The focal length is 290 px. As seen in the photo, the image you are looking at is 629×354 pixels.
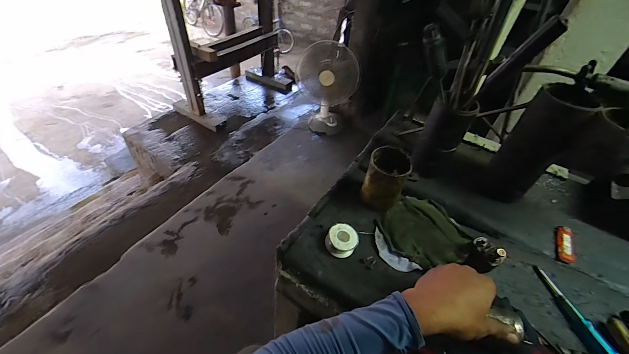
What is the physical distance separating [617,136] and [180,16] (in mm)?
2531

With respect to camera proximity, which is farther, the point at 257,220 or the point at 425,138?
the point at 257,220

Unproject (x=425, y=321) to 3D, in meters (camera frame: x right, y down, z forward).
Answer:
(0.123, 0.160, 0.317)

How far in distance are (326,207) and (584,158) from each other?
1.428ft

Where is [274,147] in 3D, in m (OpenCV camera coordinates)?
(-0.321, -0.240, 2.297)

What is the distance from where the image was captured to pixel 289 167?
1.995 m

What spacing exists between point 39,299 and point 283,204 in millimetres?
1348

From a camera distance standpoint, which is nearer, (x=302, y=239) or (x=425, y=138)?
(x=302, y=239)

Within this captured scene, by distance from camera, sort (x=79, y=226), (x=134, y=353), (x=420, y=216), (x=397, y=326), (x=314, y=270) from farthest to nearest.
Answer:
(x=79, y=226), (x=134, y=353), (x=420, y=216), (x=314, y=270), (x=397, y=326)

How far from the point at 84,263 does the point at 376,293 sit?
1.855 meters

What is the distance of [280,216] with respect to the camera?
1.562 metres

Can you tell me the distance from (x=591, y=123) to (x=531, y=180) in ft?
0.524

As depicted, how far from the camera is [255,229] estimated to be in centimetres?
153.3

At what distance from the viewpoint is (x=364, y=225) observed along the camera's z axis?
1.846 ft

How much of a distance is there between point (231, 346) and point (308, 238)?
99.7 cm

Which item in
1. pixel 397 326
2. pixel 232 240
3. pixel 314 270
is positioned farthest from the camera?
pixel 232 240

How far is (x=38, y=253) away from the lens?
6.409 ft

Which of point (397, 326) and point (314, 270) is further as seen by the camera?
point (314, 270)

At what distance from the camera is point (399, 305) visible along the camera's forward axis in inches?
13.10

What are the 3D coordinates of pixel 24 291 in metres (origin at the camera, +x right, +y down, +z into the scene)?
(-1.508, 0.594, 1.500)

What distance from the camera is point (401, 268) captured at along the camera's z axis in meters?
0.500

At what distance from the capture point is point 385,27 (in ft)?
6.517

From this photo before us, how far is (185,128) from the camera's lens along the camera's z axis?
2.605 metres
